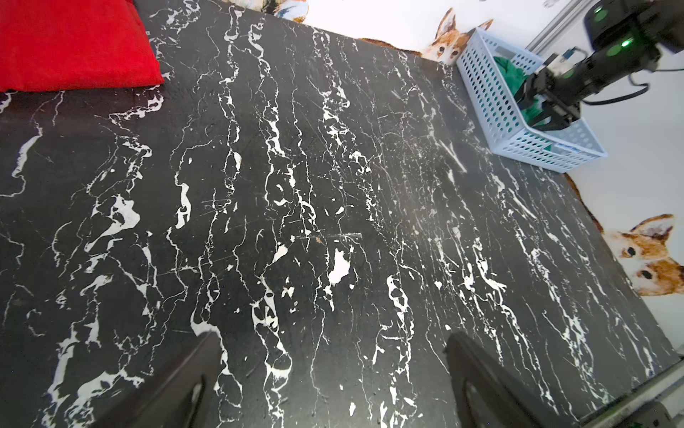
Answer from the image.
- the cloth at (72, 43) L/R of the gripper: left
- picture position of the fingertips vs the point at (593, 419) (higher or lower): higher
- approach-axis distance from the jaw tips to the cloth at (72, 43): 25 centimetres
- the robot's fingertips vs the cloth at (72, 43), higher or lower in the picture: lower
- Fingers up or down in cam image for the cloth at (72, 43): up
